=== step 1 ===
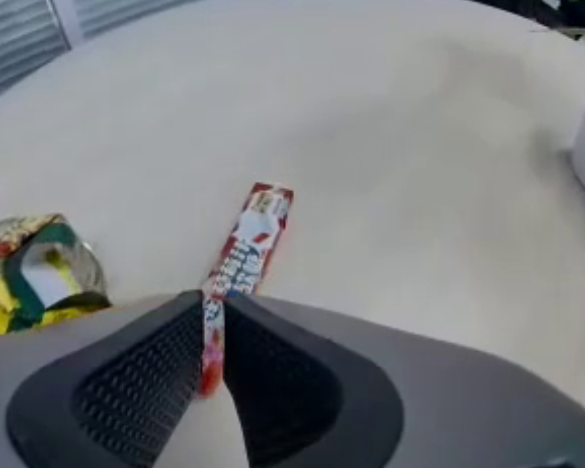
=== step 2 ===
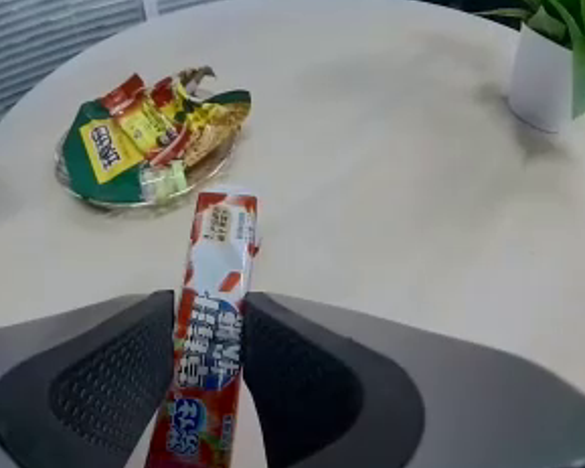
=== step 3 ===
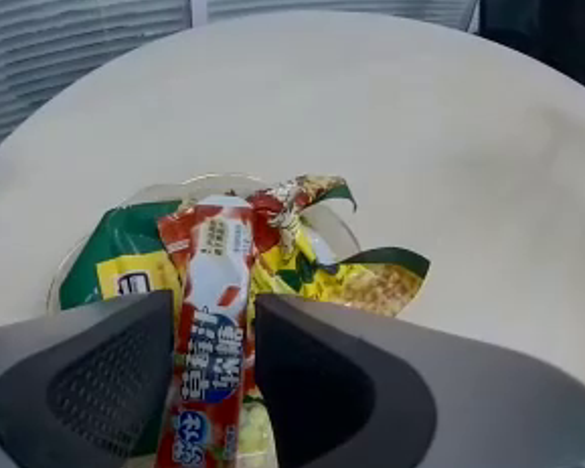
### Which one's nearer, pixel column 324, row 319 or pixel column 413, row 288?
pixel column 324, row 319

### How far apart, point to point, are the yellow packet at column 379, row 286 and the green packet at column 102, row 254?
129 mm

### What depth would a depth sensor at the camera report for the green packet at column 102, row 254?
130 mm

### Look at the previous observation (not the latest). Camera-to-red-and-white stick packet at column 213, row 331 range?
114 mm

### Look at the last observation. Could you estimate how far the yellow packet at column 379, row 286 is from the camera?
146 mm

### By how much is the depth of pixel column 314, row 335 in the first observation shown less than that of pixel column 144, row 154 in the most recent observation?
126 mm

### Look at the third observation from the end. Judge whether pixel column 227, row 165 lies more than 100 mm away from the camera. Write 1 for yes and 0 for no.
1

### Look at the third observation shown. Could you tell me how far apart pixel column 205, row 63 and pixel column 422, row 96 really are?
264 mm

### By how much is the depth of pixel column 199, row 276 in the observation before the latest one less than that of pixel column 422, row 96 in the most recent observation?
220 mm

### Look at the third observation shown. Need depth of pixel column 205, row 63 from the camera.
318 mm

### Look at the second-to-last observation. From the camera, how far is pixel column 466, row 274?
205 mm

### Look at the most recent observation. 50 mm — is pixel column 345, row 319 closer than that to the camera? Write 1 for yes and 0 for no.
0

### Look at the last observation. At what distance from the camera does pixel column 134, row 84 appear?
273 mm

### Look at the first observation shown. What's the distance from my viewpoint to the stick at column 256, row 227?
169 mm

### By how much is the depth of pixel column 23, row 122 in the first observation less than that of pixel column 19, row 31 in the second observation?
121 mm

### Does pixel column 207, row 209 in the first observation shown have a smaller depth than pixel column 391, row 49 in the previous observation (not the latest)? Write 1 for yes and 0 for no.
1

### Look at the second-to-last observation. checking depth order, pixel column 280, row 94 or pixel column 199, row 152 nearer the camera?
pixel column 199, row 152

